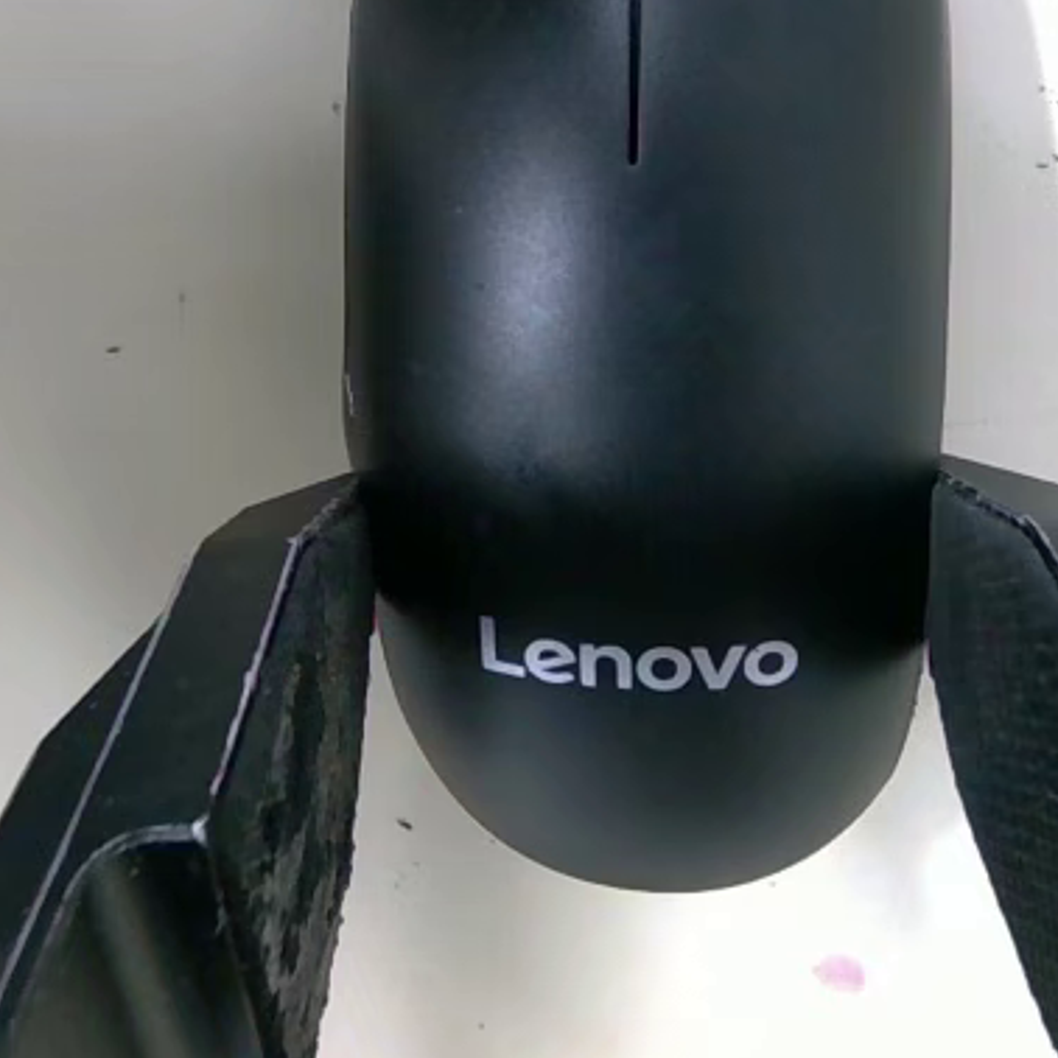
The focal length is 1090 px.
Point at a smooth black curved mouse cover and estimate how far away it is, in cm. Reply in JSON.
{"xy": [650, 85], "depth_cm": 8.4}
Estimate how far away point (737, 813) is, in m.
0.089
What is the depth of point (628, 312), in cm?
8.5
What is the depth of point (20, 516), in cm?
14.0
